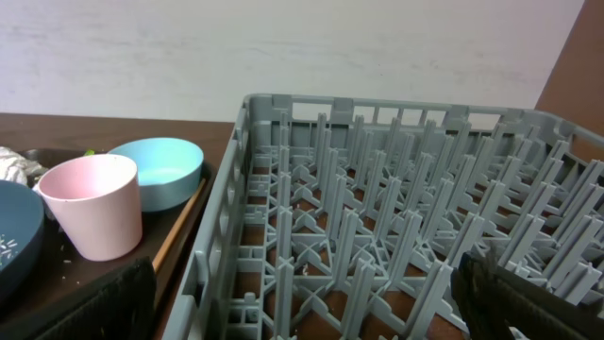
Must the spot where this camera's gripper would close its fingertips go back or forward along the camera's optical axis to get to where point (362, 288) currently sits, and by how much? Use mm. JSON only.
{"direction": "forward", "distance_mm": 119}

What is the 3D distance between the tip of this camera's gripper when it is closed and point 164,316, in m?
0.204

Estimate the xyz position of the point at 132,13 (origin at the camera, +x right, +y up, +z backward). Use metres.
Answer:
(-0.279, 0.259, -0.508)

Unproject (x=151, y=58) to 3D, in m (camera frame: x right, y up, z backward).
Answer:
(-0.264, 0.198, -0.544)

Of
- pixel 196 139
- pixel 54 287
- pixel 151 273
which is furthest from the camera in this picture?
pixel 196 139

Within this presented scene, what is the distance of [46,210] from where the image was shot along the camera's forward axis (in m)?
0.337

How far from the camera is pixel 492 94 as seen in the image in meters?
0.602

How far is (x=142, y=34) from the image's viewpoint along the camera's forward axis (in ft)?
1.720

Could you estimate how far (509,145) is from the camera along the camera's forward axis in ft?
1.639

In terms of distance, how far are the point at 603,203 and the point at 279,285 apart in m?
0.410

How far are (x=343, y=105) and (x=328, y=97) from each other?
0.025m

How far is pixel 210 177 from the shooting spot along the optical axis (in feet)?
1.381

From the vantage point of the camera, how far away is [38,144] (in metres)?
0.482

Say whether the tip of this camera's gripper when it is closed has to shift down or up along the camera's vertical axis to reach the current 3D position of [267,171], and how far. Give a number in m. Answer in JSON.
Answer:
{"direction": "up", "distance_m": 0.031}

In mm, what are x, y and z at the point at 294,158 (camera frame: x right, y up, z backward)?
(-7, 16, -473)

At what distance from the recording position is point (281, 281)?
0.660ft

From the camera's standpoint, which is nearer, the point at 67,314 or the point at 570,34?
the point at 67,314

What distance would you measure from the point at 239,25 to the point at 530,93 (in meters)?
0.579

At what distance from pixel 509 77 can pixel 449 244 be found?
448 mm

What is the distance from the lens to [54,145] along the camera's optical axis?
0.482 meters

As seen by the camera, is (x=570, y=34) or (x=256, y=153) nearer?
(x=256, y=153)

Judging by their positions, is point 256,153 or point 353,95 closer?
point 256,153

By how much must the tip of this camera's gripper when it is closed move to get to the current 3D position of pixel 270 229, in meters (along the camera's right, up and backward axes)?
(-0.031, -0.032, -0.239)

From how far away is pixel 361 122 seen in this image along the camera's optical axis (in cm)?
46.7

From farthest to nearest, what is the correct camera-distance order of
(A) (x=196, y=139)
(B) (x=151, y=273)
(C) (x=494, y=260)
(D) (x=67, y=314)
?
(A) (x=196, y=139) > (C) (x=494, y=260) > (B) (x=151, y=273) > (D) (x=67, y=314)

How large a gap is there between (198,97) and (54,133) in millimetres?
248

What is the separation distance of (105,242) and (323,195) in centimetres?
23.4
